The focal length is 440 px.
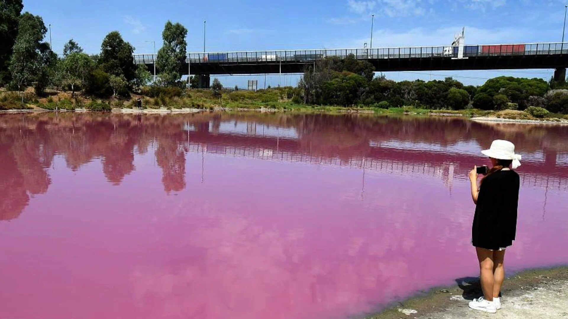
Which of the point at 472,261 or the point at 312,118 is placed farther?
the point at 312,118

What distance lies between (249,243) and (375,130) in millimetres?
18475

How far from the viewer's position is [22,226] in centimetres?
553

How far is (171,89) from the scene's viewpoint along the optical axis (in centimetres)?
4384

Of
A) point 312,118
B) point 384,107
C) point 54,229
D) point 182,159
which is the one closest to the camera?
point 54,229

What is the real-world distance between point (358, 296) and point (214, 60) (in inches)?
2508

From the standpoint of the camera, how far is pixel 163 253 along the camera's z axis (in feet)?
15.5

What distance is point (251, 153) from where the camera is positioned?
13117mm

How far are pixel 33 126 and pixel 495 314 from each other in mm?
19642

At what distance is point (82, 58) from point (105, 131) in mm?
21754

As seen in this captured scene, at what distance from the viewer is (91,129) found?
717 inches

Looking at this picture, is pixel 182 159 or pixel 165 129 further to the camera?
pixel 165 129

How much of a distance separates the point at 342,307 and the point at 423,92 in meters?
50.9

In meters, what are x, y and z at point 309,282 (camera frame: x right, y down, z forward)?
(0.24, 1.17, 4.22)

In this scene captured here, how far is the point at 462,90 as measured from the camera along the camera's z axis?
169 ft

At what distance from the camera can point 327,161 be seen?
38.9 ft

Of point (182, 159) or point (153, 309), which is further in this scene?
point (182, 159)

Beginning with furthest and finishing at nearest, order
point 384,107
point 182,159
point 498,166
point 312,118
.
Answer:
point 384,107 > point 312,118 > point 182,159 > point 498,166

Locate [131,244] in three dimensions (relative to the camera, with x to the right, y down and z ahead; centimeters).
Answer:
(-172, 96, 498)

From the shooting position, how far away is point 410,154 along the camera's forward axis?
13.9 meters

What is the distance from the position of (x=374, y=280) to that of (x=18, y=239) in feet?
13.0

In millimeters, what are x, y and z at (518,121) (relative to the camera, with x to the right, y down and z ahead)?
(19211, -3087, 36219)

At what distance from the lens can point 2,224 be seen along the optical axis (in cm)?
562
